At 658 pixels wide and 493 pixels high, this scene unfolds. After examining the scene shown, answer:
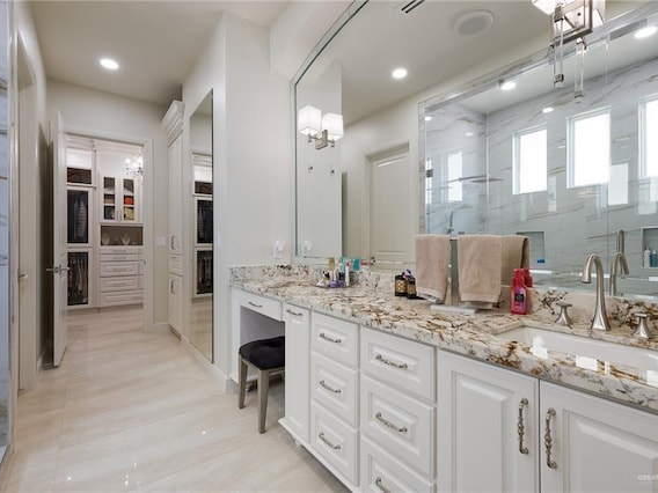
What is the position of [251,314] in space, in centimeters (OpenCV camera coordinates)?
(-56, 49, 246)

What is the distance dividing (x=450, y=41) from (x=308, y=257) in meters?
1.67

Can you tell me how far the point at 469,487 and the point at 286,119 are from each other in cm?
265

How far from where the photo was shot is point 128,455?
1.78 meters

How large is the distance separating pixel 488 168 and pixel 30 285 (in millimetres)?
3256

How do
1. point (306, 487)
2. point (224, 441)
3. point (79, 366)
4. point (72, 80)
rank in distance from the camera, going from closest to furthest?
point (306, 487), point (224, 441), point (79, 366), point (72, 80)

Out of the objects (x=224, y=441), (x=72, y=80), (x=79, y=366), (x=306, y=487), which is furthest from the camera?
(x=72, y=80)

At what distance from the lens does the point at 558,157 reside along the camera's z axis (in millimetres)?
1325

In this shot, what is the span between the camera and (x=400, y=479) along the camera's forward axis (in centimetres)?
119

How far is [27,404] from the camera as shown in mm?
2331

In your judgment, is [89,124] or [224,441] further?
[89,124]

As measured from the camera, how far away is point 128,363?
10.1 feet

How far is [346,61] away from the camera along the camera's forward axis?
2.26 m

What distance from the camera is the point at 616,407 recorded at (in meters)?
0.70

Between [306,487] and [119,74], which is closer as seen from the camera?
[306,487]

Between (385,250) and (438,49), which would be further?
(385,250)

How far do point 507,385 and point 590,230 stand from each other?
739 millimetres

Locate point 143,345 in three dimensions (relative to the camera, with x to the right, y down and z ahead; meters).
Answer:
(-1.96, 1.05, 3.60)

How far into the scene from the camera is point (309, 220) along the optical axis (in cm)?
265

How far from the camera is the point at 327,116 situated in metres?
2.44

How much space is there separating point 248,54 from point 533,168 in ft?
7.31

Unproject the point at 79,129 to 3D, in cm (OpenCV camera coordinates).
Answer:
(-269, -127, 368)

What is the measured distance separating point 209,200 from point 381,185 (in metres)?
1.53
